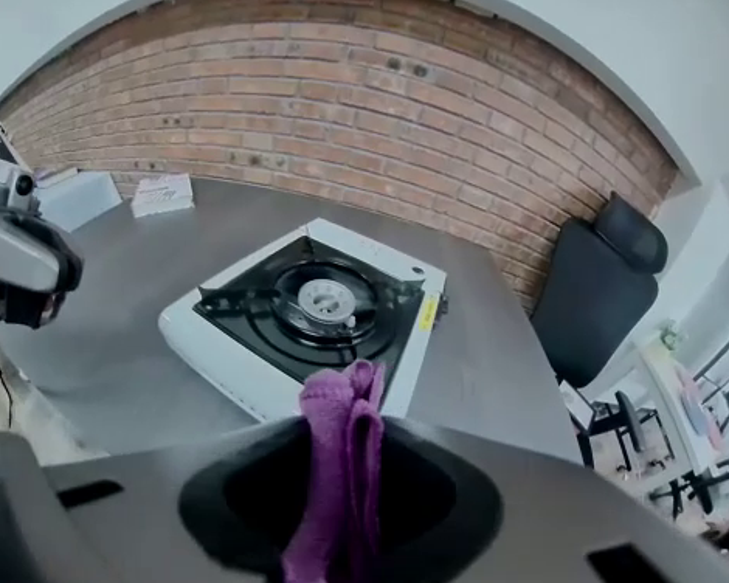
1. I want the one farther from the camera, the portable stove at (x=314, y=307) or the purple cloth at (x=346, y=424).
My answer is the portable stove.
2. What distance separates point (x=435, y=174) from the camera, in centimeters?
Point (x=435, y=174) sits about 68.6 cm away.
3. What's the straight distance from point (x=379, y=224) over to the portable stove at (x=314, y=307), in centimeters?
The distance is about 51.5 cm.
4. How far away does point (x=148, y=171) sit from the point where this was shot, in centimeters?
71.4 cm.
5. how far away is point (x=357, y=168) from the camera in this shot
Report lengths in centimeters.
I'd say 69.9 cm.
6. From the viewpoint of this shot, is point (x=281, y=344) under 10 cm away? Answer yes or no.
No.
